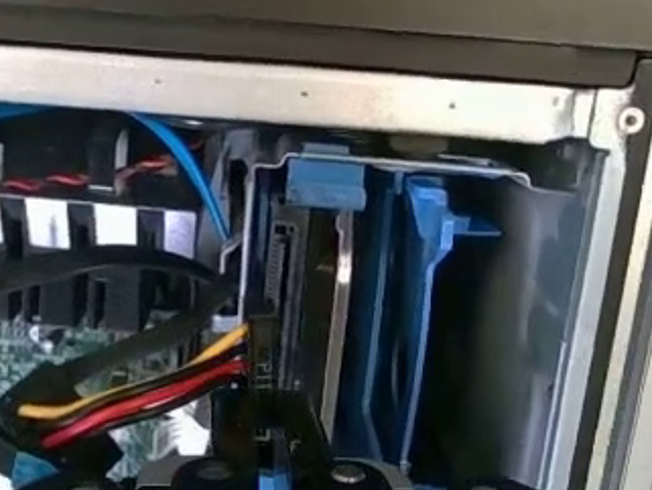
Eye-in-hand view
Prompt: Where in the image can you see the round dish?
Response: I'd need a view that shows the round dish, and this one doesn't.

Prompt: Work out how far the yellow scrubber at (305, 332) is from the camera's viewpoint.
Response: I'd need a view that shows the yellow scrubber, and this one doesn't.

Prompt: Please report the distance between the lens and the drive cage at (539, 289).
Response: About 204 mm.

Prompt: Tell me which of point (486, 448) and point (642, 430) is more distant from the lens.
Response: Point (642, 430) lies farther out.

